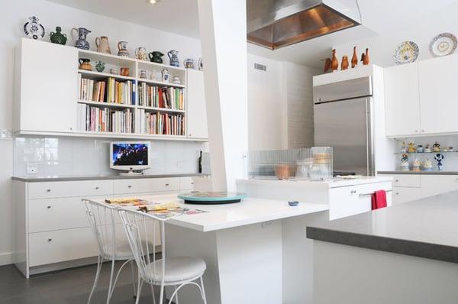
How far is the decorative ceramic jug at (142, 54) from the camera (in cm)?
444.9
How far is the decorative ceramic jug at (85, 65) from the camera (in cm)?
399.2
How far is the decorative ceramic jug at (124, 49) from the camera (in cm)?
428.5
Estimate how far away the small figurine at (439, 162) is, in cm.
444.9
